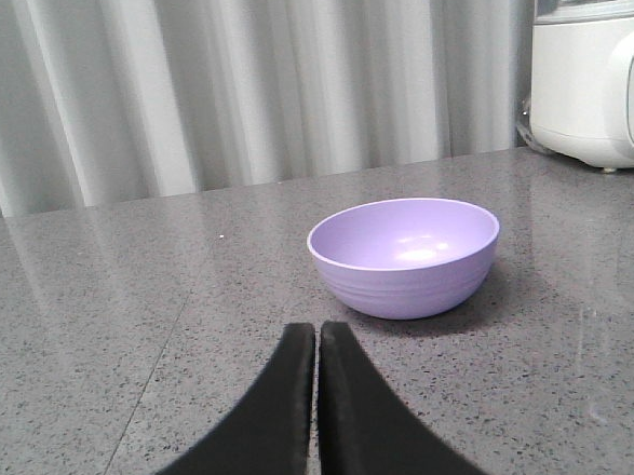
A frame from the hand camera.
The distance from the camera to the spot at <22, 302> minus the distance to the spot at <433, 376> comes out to seven inches.
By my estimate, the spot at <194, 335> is sixteen inches from the camera.
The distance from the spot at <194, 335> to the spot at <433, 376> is seven inches.
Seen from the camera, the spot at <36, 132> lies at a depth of thirty-two inches.
